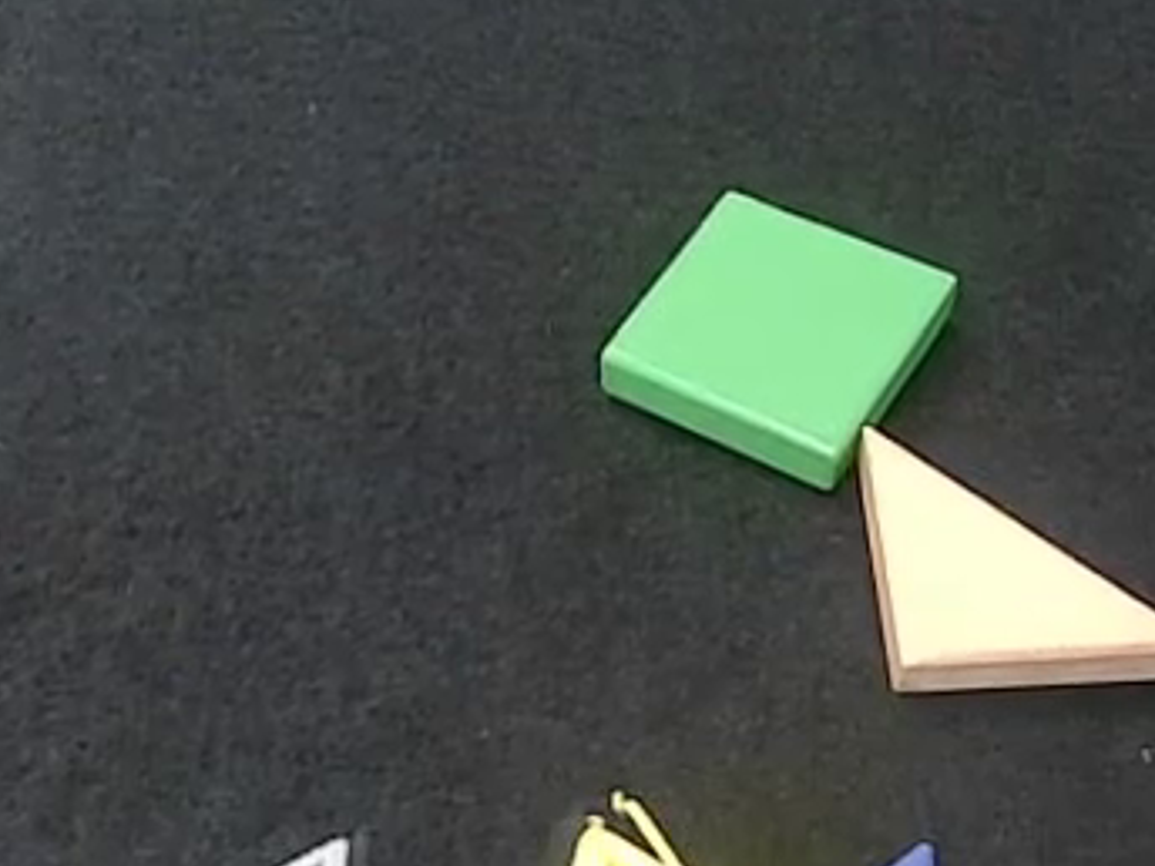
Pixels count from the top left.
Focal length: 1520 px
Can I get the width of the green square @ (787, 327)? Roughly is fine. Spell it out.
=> Four centimetres
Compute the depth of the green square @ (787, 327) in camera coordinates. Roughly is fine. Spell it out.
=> Twenty centimetres
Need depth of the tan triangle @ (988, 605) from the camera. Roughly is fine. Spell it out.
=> Eighteen centimetres
